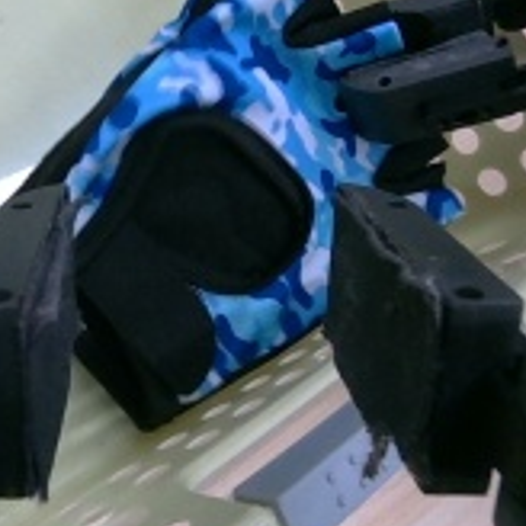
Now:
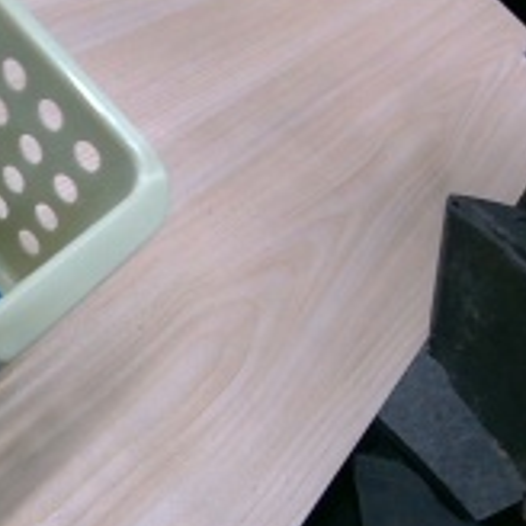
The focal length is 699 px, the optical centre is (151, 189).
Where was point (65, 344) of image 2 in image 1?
hidden
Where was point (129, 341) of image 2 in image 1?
hidden
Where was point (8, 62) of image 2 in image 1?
hidden
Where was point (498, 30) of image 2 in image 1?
out of view
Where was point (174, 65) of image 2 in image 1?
hidden
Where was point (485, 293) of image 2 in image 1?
on the gripper
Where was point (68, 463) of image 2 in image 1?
hidden
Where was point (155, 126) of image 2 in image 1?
hidden
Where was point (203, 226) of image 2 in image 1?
hidden
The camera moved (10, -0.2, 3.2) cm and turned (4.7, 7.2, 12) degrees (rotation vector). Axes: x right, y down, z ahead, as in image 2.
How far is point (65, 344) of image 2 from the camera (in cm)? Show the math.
Same point in image 1: hidden, so can't triangulate
Depth by eye ≈ 22.8 cm
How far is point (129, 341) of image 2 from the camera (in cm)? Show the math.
Same point in image 1: hidden, so can't triangulate
Depth by eye ≈ 23.9 cm
